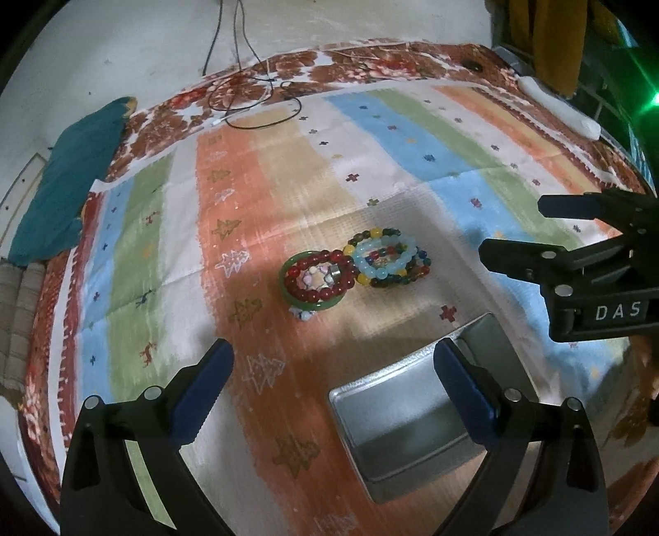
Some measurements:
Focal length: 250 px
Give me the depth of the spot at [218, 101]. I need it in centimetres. 55.5
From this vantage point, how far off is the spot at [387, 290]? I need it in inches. 10.3
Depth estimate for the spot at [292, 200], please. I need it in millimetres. 335
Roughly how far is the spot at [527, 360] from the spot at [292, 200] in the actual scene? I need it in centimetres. 35.1
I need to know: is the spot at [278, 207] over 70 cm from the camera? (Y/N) N
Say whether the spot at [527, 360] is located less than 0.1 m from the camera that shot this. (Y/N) N
